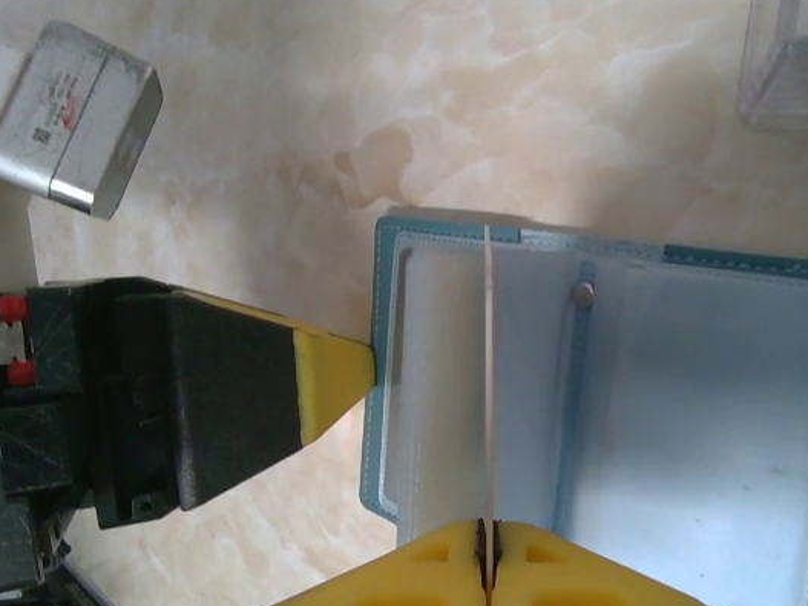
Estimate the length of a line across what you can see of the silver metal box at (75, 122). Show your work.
True size ≈ 4.1 cm
Edge pixels: (43, 195), (110, 45)
Size in the image = √((110 - 43)² + (195 - 45)²) = 164 px
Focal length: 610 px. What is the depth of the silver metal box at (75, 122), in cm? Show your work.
Depth = focal length × true size / size in the image = 610 × 4.1 / 164 = 15.2 cm
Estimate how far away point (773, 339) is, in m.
0.125
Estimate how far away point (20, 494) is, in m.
0.132
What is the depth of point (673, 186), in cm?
14.5
